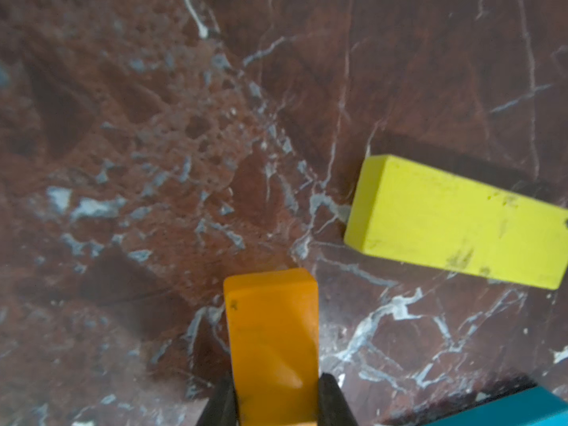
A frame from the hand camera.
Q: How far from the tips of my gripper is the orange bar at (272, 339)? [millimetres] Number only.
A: 24
